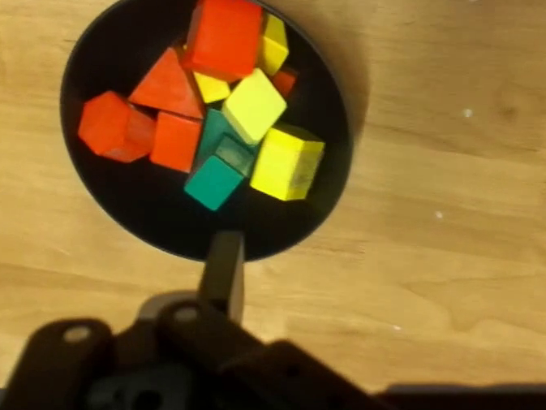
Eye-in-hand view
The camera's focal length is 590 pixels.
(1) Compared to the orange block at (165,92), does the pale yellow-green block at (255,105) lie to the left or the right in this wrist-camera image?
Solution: right
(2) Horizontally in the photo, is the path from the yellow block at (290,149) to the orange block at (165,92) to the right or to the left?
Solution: left
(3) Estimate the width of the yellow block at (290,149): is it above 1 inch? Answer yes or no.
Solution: Yes
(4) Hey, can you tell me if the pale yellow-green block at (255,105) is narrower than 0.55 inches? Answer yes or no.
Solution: No
